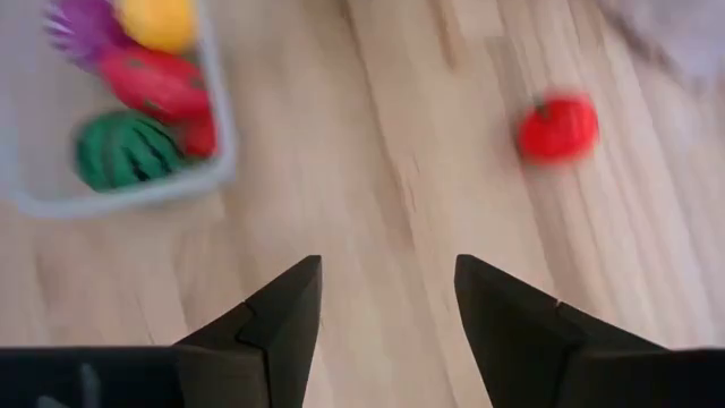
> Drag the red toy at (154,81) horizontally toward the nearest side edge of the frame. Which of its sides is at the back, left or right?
Right.
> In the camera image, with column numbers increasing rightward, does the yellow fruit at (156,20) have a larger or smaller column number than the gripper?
Smaller.
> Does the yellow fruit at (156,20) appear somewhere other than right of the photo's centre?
Yes.
